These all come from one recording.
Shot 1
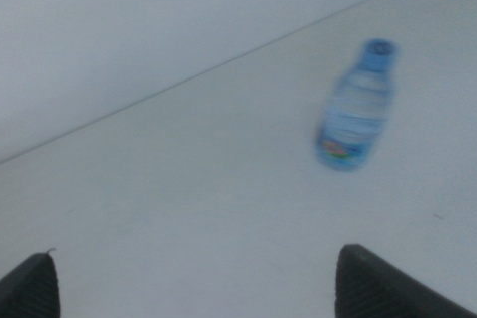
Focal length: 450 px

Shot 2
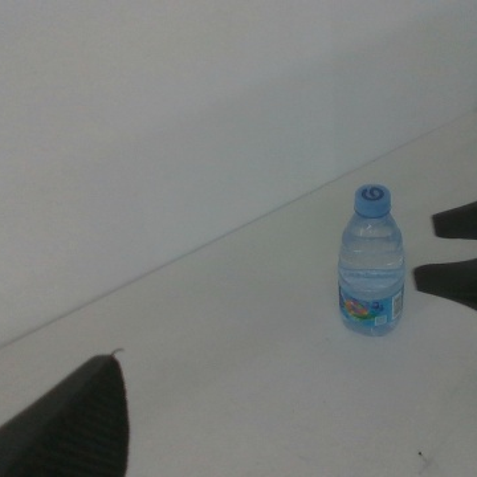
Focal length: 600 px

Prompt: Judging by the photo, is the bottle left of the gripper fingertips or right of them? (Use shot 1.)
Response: right

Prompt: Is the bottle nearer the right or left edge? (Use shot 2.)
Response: right

